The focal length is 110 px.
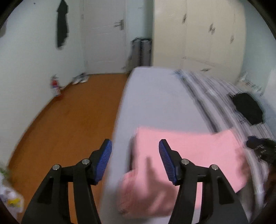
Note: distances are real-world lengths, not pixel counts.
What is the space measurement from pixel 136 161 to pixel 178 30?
4.486 ft

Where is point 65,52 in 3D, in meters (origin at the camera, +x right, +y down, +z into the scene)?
(-1.075, -0.933, 1.175)

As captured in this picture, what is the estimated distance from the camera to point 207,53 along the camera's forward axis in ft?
3.29

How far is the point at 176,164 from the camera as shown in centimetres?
7.1

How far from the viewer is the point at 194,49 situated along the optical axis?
1.01m

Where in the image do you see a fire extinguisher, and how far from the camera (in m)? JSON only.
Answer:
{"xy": [55, 86], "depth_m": 1.085}

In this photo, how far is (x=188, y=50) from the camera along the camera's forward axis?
1.03 metres

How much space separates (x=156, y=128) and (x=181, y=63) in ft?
4.00

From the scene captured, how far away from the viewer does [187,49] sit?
1.02 metres

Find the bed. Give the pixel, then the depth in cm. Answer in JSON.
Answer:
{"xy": [155, 96], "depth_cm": 39.8}

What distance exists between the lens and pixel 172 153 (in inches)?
3.41

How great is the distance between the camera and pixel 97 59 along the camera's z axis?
168.4 centimetres

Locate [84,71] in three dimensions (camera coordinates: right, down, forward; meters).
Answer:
(-1.004, -0.801, 1.790)

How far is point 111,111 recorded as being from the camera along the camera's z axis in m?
1.08

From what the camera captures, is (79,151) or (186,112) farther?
(79,151)

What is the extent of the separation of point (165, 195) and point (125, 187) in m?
0.06

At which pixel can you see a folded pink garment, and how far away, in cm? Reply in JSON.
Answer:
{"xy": [189, 151], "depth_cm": 16.9}

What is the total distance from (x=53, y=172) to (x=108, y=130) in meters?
0.86

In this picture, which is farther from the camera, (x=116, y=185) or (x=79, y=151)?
(x=79, y=151)

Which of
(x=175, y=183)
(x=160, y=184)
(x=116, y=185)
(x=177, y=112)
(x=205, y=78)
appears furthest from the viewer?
(x=205, y=78)
